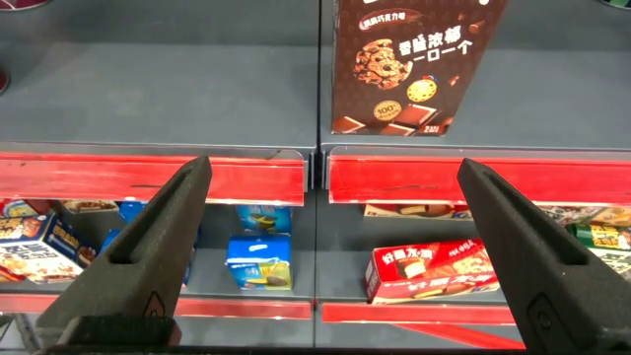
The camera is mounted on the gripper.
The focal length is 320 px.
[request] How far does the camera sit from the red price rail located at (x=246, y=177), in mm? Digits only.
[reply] 255
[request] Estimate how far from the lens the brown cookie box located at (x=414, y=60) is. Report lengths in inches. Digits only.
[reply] 7.8
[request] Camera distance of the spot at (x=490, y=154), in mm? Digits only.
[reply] 245
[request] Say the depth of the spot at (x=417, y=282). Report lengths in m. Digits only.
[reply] 0.499
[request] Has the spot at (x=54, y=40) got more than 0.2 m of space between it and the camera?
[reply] yes
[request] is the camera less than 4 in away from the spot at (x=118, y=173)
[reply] no
